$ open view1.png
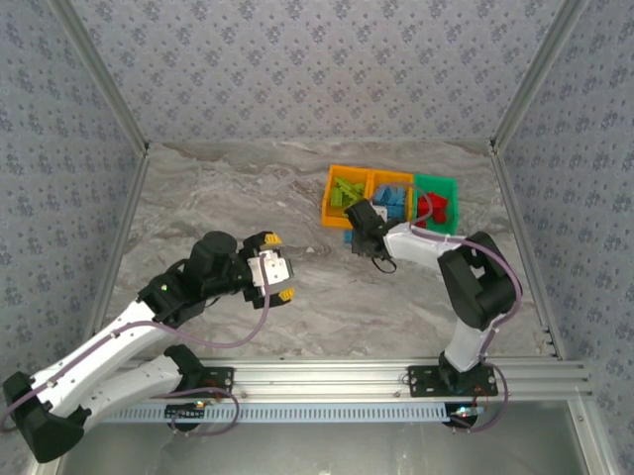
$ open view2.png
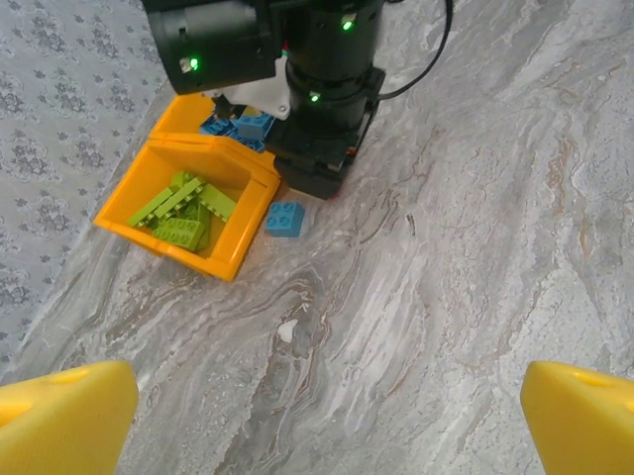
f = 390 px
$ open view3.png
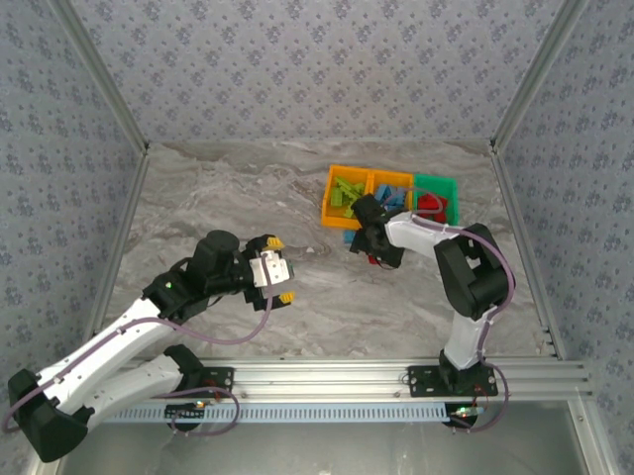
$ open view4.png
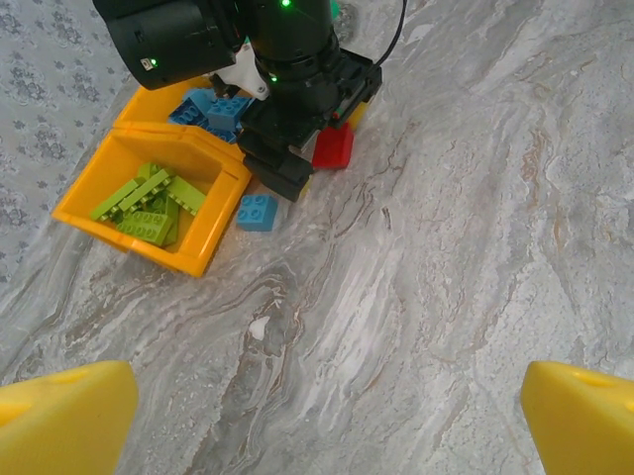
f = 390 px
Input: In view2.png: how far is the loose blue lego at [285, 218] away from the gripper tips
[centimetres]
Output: 30.2 centimetres
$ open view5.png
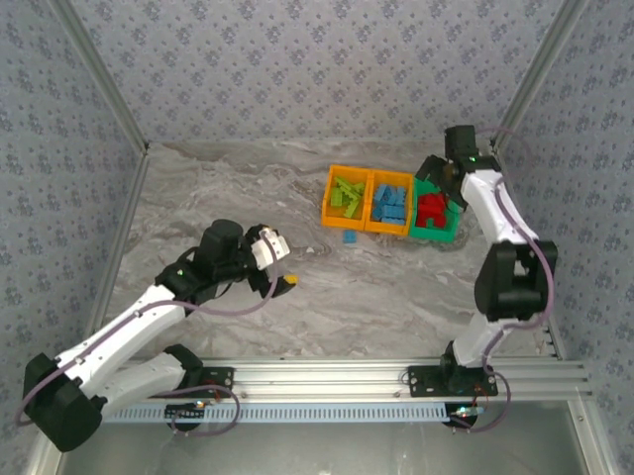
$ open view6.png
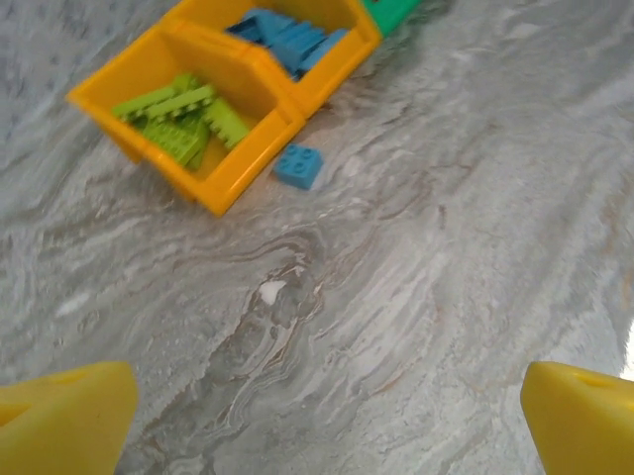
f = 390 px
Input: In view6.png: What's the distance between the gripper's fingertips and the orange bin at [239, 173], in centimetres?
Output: 25.5 centimetres
